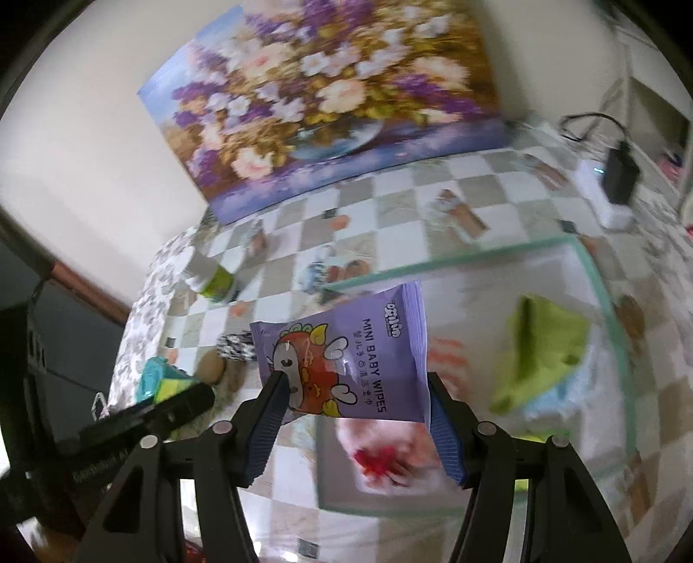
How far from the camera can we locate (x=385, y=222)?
0.342 metres

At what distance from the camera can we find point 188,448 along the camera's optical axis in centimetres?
6.6

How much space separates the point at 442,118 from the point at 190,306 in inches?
21.74

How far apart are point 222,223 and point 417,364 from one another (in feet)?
1.851

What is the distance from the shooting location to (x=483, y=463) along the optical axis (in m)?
0.062

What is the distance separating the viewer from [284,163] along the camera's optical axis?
16.32 inches

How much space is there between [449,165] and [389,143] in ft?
0.335

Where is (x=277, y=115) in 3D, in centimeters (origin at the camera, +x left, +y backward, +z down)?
(12.0, -34.3, -31.1)

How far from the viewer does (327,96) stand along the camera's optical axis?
1.036 feet

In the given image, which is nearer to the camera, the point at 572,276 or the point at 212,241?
the point at 572,276

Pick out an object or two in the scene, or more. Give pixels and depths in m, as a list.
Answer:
- lime-green folded cloth (546, 347): 0.162 m

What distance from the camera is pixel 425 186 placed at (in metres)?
0.346

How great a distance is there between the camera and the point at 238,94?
308 mm

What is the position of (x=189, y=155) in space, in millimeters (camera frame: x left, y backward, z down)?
(322, -396, -298)

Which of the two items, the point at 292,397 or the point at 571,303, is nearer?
the point at 292,397

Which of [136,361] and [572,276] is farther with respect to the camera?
[136,361]

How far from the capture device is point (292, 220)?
0.430 metres

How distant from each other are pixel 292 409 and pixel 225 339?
8.31 inches
